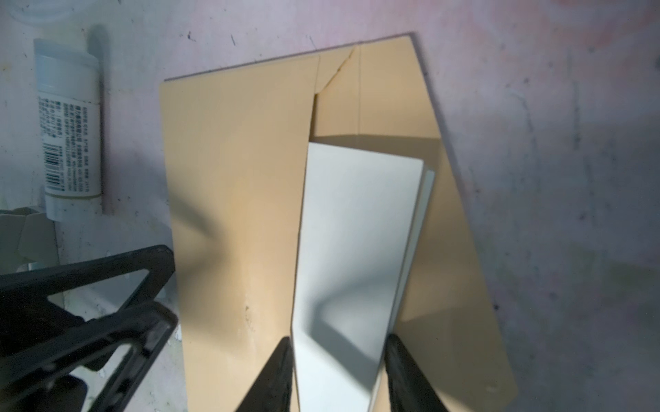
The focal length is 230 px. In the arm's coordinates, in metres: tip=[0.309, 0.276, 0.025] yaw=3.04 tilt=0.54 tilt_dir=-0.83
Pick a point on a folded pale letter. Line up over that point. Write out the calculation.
Folded pale letter: pixel (356, 232)
Spot straight below the gripper: (338, 341)
Offset right in the picture ≈ 0.009 m
Offset up in the picture ≈ 0.044 m
Picture right, in the arm's axes = (cos(yaw), sin(yaw)) = (cos(3.04), sin(3.04)) = (-0.995, 0.101)
Picture up, in the arm's axes = (-sin(yaw), cos(yaw)) = (-0.101, -0.995)
Move = offset right * picture right + offset up * picture up = 0.009 * (-0.995, 0.101) + 0.044 * (-0.101, -0.995) = (-0.013, -0.043) m
New position = tip + move = (0.309, 0.276) + (-0.013, -0.043) = (0.296, 0.233) m
Distance to move = sqrt((-0.013)^2 + (-0.043)^2) = 0.045 m
Lined up already (within 0.02 m)? 0.045 >= 0.02, so no
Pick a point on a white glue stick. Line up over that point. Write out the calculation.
White glue stick: pixel (68, 124)
Spot straight below the gripper: (338, 341)
Offset right in the picture ≈ -0.163 m
Offset up in the picture ≈ 0.095 m
Picture right, in the arm's axes = (cos(yaw), sin(yaw)) = (cos(3.04), sin(3.04)) = (-0.995, 0.101)
Picture up, in the arm's axes = (-sin(yaw), cos(yaw)) = (-0.101, -0.995)
Move = offset right * picture right + offset up * picture up = -0.163 * (-0.995, 0.101) + 0.095 * (-0.101, -0.995) = (0.153, -0.111) m
New position = tip + move = (0.309, 0.276) + (0.153, -0.111) = (0.462, 0.165) m
Distance to move = sqrt(0.153^2 + (-0.111)^2) = 0.189 m
Lined up already (within 0.02 m)? 0.189 >= 0.02, so no
